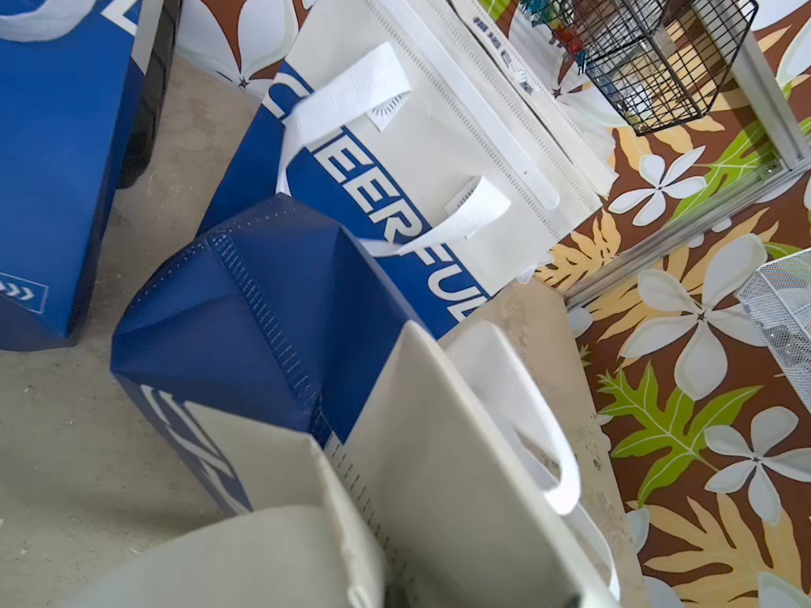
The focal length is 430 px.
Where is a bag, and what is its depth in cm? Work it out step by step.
Location: (413, 141)
Edge pixels: (272, 83), (567, 233)
Size in pixels = sqrt((567 - 272)^2 + (233 - 83)^2) = 331 px
Real size ≈ 20.2 cm
Depth = focal length * real size / size in pixels = 430 * 20.2 / 331 = 26.2 cm
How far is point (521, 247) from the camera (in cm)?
27.2
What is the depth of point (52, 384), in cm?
28.6
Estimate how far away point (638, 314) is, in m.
0.824
